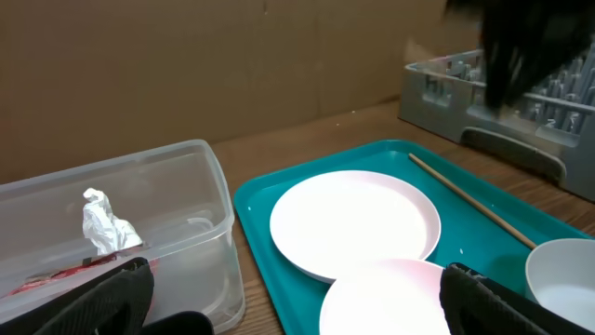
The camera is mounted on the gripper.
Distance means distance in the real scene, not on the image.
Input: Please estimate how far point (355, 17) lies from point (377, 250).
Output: 48.0 cm
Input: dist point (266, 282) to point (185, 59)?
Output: Straight line: 41.7 cm.
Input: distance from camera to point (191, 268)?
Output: I'd say 22.0 cm.
